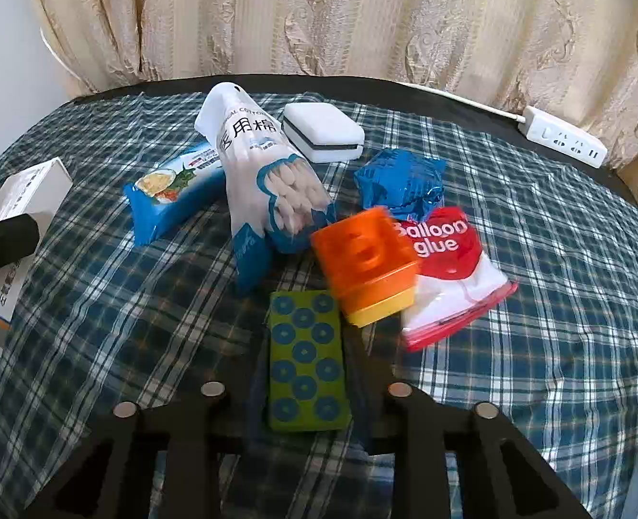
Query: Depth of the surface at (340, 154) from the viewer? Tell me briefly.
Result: Approximately 217 millimetres.
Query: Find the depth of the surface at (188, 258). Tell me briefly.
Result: Approximately 154 millimetres.
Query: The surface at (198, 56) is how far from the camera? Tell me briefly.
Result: About 354 millimetres from the camera.
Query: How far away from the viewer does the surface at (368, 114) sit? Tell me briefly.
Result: Depth: 293 millimetres.
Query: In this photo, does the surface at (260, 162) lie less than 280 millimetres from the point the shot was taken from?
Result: yes
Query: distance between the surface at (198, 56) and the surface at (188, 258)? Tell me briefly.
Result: Roughly 392 millimetres.
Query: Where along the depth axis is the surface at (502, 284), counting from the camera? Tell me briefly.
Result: About 126 millimetres.
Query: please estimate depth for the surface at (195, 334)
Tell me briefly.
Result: Maybe 128 millimetres.
